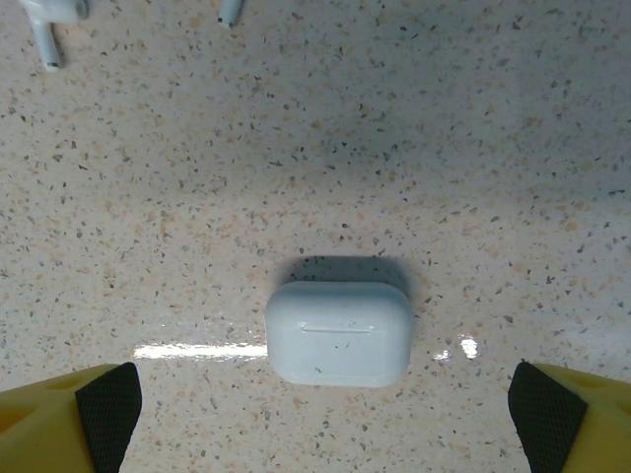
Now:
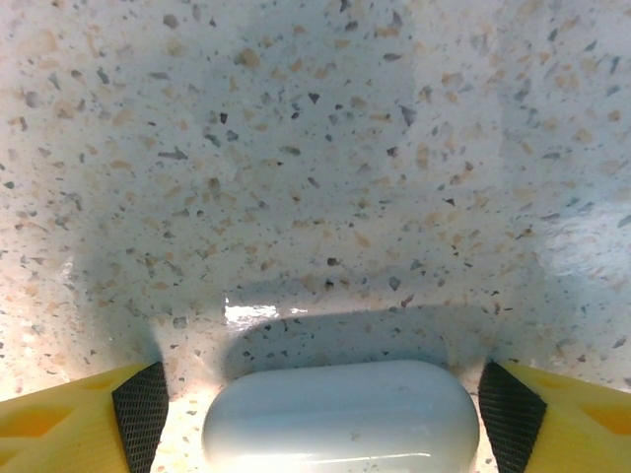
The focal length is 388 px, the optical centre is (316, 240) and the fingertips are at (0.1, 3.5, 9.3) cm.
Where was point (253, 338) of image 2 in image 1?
[298, 265]
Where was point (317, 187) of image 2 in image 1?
[341, 186]
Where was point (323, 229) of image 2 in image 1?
[342, 207]
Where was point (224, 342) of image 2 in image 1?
[281, 266]
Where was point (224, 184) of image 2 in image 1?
[296, 180]
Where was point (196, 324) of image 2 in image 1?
[269, 254]
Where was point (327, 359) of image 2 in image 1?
[336, 279]
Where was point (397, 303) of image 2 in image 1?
[376, 252]
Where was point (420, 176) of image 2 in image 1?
[390, 186]
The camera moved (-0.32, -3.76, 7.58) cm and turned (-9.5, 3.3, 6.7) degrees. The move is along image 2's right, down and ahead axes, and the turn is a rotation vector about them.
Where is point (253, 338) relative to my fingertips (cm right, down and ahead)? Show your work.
In image 1: (298, 265)
Lens distortion: small
Corrected for the turn = (298, 265) rotated by (9.5, -3.3, -6.7) degrees = (275, 204)
Parallax in y = 204 - 338 = -134 px
Pixels from centre = 204 - 240 = -36 px
Depth = (focal length · move down - pixels from centre · move ahead) / parallax = (388 · (-3.76) - (-36) · 7.58) / (-134) = (-1458.88 - (-272.88)) / (-134) = -1186 / (-134) = 8.9 cm
Right of the camera = (x - centre x) · depth / focal length = (253 - 316) · 8.9 / 388 = -1.4 cm
Down from the camera = (y - centre y) · depth / focal length = (338 - 240) · 8.9 / 388 = 2.2 cm
Offset = (right, down, depth) - fingertips = (-1.4, 2.2, 8.9) - (0.1, 3.5, 9.3) = (-1.5, -1.3, -0.4) cm
Would closing now pinch that exact spot? maybe
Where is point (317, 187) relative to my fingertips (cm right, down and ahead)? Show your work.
In image 1: (341, 186)
Lens distortion: small
Corrected for the turn = (341, 186) rotated by (9.5, -3.3, -6.7) degrees = (309, 117)
Parallax in y = 117 - 187 = -70 px
Pixels from centre = 117 - 240 = -123 px
Depth = (focal length · move down - pixels from centre · move ahead) / parallax = (388 · (-3.76) - (-123) · 7.58) / (-70) = (-1458.88 - (-932.34)) / (-70) = -526.54 / (-70) = 7.5 cm
Right of the camera = (x - centre x) · depth / focal length = (317 - 316) · 7.5 / 388 = 0.0 cm
Down from the camera = (y - centre y) · depth / focal length = (187 - 240) · 7.5 / 388 = -1.0 cm
Offset = (right, down, depth) - fingertips = (0.0, -1.0, 7.5) - (0.1, 3.5, 9.3) = (-0.1, -4.5, -1.8) cm
Would closing now pinch that exact spot? no
